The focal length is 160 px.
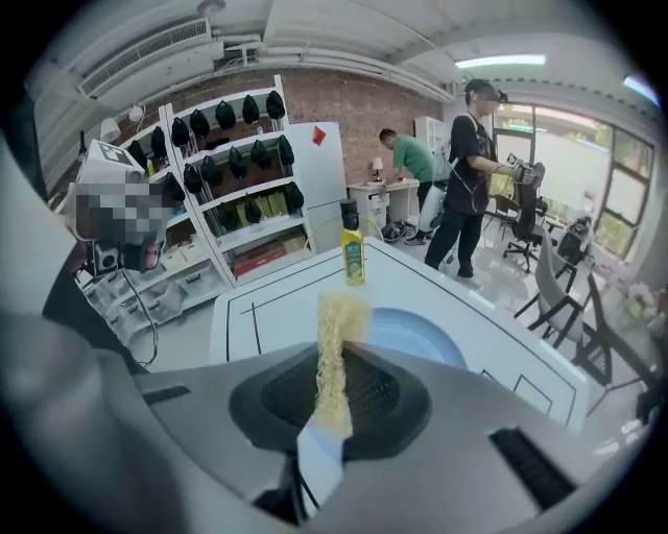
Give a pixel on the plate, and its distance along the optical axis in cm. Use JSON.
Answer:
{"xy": [418, 335], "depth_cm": 24.5}

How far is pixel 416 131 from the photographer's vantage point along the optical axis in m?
2.220

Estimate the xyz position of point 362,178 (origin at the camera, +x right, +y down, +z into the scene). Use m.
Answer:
(0.481, -1.385, 2.351)

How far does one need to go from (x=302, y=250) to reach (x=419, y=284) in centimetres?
164.6

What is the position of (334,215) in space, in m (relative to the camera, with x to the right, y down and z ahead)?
(0.017, -0.569, 1.789)

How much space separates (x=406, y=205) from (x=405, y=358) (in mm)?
2690

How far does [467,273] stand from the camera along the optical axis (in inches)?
50.60

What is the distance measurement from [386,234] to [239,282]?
1.971m

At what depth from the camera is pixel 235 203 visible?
4.723 feet

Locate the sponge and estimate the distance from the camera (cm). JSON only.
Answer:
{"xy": [337, 335], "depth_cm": 9.9}

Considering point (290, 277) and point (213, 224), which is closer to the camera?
point (290, 277)

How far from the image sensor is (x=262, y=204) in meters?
1.563

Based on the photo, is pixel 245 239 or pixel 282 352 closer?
pixel 282 352

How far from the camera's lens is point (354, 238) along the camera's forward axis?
1.063ft

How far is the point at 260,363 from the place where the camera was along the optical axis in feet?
0.204

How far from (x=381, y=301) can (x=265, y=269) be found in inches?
63.96

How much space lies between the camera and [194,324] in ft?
4.144

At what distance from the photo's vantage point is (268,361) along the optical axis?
66 millimetres

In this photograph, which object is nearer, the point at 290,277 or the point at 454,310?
the point at 454,310
